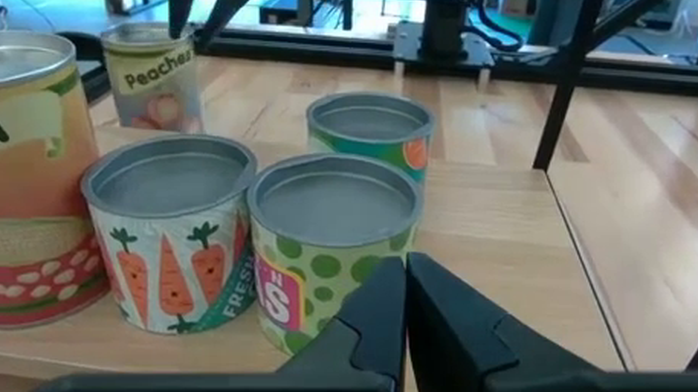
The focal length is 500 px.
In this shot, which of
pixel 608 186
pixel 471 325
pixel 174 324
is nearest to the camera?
pixel 471 325

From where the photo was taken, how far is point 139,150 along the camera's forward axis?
0.697 feet

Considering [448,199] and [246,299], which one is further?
[448,199]

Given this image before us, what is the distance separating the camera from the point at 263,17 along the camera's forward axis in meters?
2.39

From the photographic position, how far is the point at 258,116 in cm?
49.4

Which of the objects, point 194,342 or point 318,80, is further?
point 318,80

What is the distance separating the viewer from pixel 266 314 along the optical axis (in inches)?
7.72

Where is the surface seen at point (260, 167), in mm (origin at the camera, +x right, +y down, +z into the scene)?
(-59, -19, 329)

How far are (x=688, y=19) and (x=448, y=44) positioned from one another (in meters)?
3.83

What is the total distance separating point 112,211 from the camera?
17.3 centimetres

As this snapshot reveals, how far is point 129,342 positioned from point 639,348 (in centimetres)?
25.4

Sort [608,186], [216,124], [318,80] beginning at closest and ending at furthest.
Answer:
[608,186], [216,124], [318,80]

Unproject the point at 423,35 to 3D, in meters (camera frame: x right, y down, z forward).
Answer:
(0.096, -0.206, 0.632)

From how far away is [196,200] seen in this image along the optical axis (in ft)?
0.65

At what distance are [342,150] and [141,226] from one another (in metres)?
0.10

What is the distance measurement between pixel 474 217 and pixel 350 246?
5.65 inches

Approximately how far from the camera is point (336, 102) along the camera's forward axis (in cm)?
26.7

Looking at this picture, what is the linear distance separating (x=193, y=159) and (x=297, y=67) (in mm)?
435

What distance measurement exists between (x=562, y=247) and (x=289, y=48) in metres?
0.48

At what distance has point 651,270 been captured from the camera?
0.32 m

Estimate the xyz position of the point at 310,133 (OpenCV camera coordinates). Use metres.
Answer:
(-0.019, -0.031, 0.248)

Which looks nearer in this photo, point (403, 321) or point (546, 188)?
point (403, 321)

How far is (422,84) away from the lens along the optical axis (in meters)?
0.60
